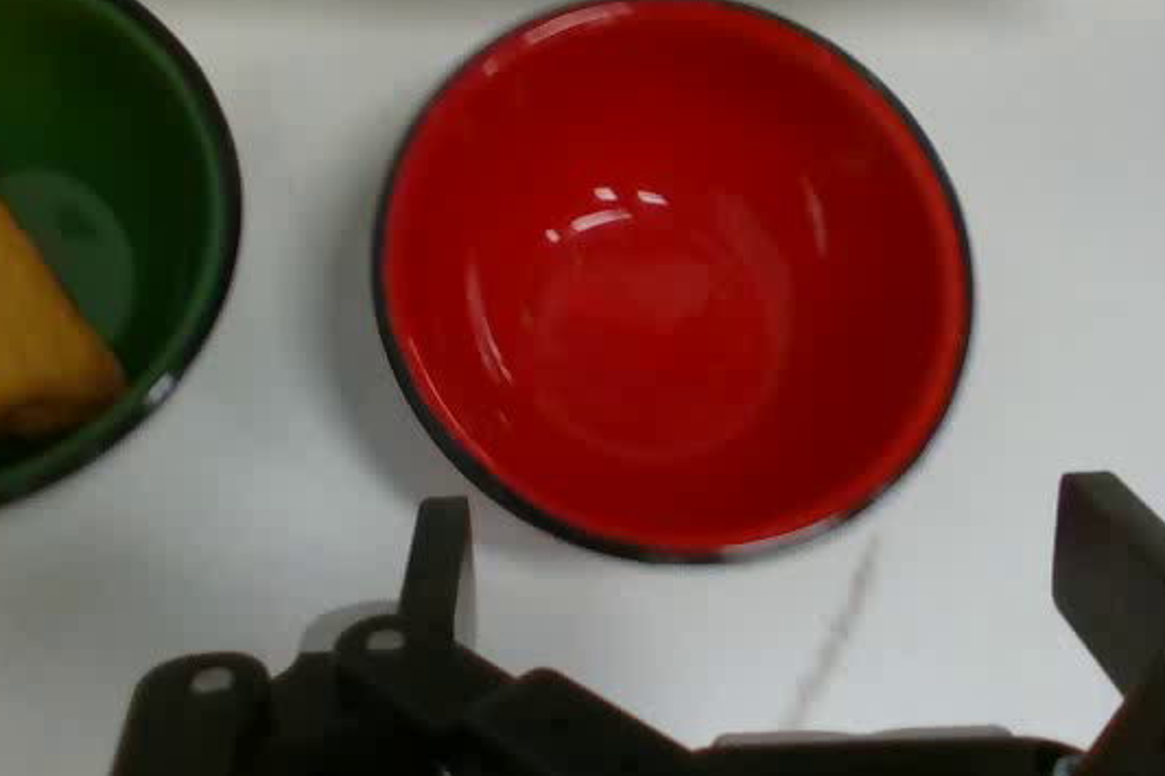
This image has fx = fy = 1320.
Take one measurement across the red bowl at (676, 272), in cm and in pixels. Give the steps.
Physical size ≈ 15.1 cm
Edges: (374, 277), (971, 277)
Size in the image = 971 - 374 = 597 px
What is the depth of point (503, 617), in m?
0.353
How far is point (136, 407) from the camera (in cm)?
31.9
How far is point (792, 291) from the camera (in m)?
0.371
